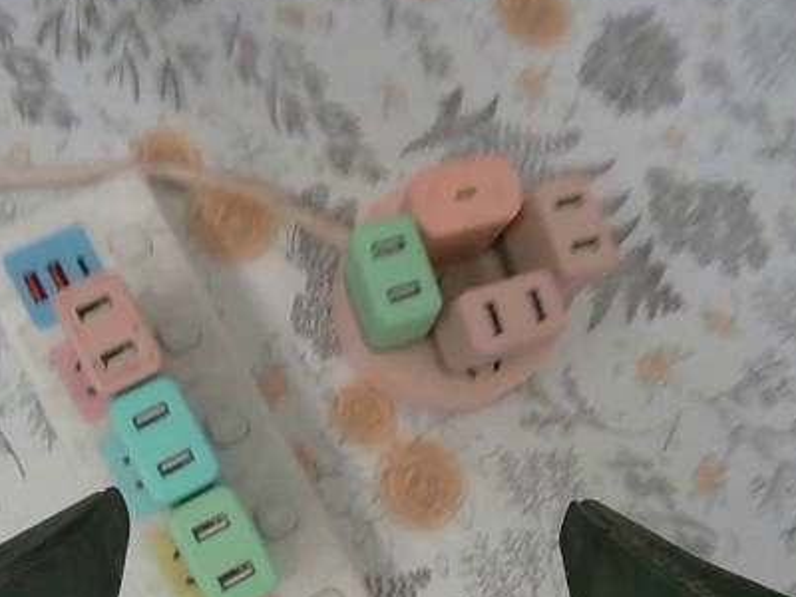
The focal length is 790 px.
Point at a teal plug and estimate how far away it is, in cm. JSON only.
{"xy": [391, 277], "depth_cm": 28.6}
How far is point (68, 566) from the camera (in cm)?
11.9
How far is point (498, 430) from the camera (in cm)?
36.2
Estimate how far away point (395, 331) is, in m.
0.294
